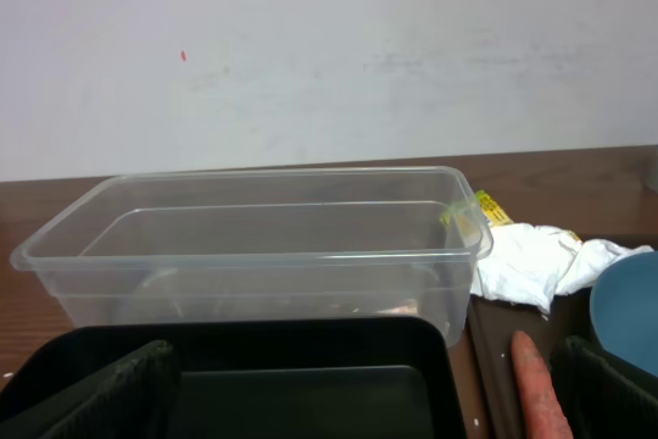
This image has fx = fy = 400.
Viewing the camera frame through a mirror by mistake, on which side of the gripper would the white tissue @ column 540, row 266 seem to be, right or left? Left
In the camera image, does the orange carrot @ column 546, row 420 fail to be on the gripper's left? Yes
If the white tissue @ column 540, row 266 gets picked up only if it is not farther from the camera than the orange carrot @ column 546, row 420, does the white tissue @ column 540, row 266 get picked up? No
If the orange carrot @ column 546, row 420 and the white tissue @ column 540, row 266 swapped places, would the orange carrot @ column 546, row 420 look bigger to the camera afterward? No
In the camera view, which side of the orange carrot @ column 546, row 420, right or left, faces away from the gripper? Right
